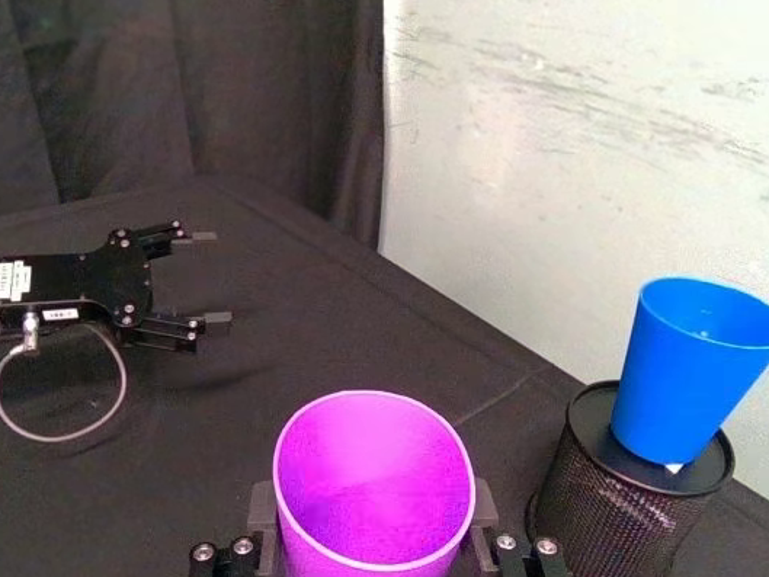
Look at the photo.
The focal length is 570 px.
Q: How long is the blue cup at (698, 337), measured along its longest visible side? Roughly is fine. Tell me briefly.
A: I'd put the blue cup at (698, 337) at 9 centimeters.
Q: What is the depth value of the blue cup at (698, 337)? Roughly is fine. Tell me briefly.
A: It's 25 centimeters away.
Q: how far is the blue cup at (698, 337) from the purple cup at (372, 468) in real life
Roughly is fine. Tell me briefly.
A: Around 17 centimeters.
